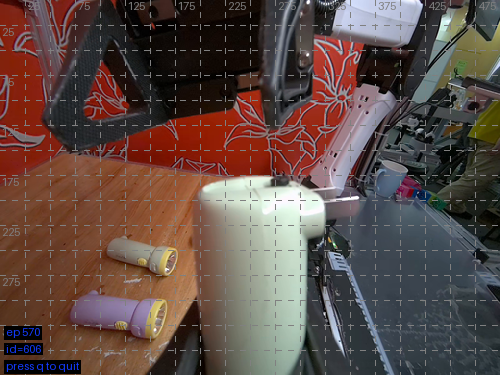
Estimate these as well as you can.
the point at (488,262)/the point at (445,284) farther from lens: point at (488,262)
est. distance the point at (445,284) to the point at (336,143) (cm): 38.2
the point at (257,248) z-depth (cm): 5.8
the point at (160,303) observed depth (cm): 31.2
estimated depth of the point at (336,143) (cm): 40.7
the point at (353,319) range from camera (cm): 37.0
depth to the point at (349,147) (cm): 39.4
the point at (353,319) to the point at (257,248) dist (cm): 41.0
